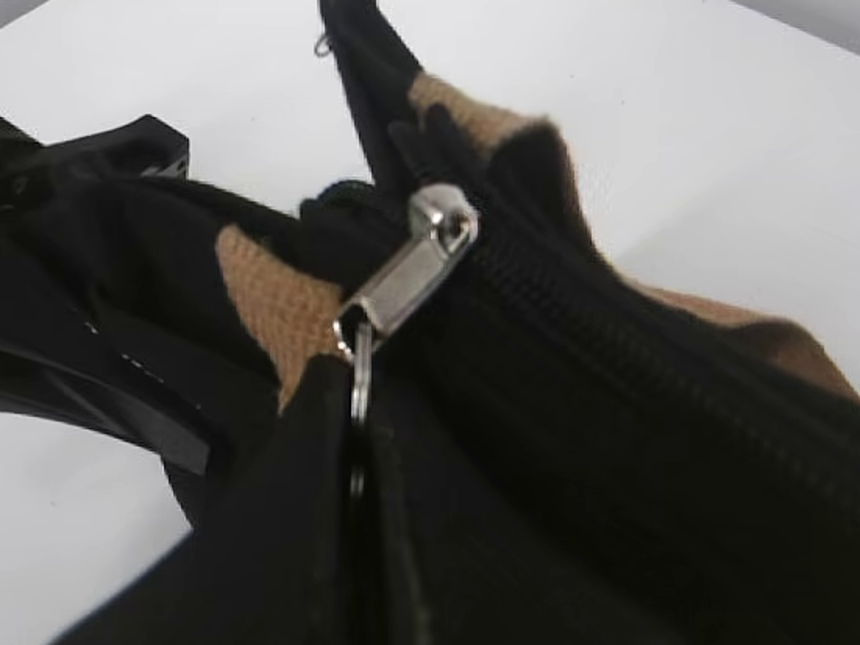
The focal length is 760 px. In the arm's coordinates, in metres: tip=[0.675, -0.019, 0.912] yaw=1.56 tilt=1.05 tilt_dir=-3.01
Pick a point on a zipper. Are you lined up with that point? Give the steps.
Zipper: pixel (412, 278)
Where the gripper would land if lowered vertically: (481, 622)
Gap right in the picture ~ 0.014 m, after correcting for the viewing angle (in raw pixels, the point is left of the landing spot)
Gap up in the picture ~ 0.008 m
Picture right, in the arm's axes = (cos(yaw), sin(yaw)) = (cos(1.56), sin(1.56)) = (0.011, 1.000)
Picture up, in the arm's axes = (-sin(yaw), cos(yaw)) = (-1.000, 0.011)
Move = gap right * picture right + gap up * picture up = 0.014 * (0.011, 1.000) + 0.008 * (-1.000, 0.011) = (-0.008, 0.014) m
Goal = tip + move = (0.675, -0.019) + (-0.008, 0.014) = (0.667, -0.005) m
Length of the move = sqrt((-0.008)**2 + 0.014**2) = 0.016 m
Lined up (within 0.02 m)? 0.016 < 0.02, so yes
